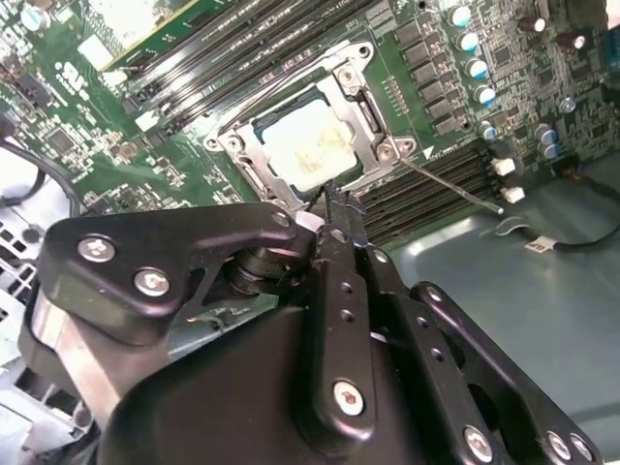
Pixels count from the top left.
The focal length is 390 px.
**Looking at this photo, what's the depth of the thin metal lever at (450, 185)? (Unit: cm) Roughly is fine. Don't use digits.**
Twenty-two centimetres

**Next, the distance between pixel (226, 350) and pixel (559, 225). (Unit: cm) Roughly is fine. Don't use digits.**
Twenty centimetres

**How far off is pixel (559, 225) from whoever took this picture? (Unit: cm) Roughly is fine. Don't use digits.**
Twenty centimetres

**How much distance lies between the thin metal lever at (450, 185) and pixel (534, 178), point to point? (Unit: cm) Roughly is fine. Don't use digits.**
Five centimetres

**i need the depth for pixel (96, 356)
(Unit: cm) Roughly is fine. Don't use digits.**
Six centimetres

